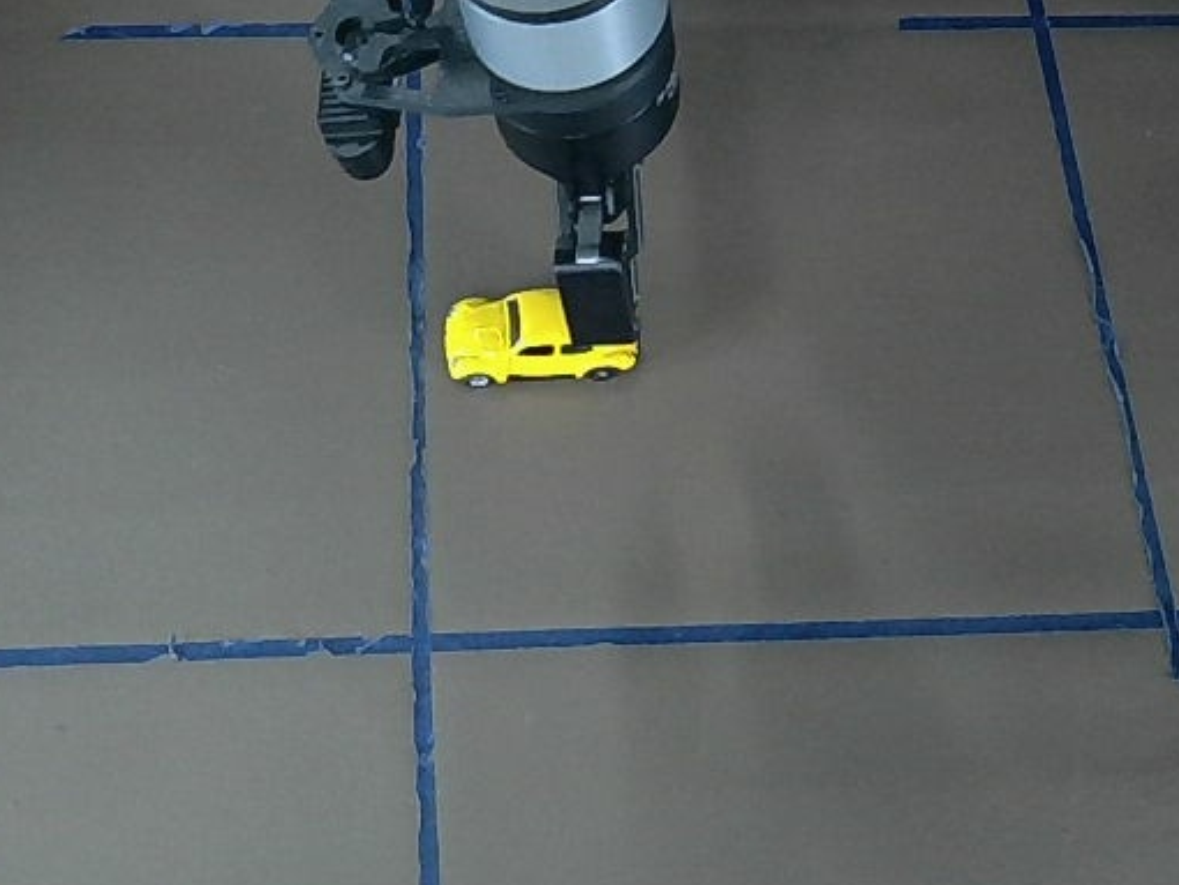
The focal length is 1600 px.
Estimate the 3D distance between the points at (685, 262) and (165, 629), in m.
0.363
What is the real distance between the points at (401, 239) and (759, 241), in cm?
21.2
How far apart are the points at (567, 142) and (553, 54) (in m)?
0.052
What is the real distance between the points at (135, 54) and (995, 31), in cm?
53.9
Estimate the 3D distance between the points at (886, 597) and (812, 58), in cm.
35.9
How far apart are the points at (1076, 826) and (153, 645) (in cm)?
48.1
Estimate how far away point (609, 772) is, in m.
0.811
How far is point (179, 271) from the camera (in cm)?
91.8
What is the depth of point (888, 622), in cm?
84.9
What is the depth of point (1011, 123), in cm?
98.3
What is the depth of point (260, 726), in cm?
81.2
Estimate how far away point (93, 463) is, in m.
0.866
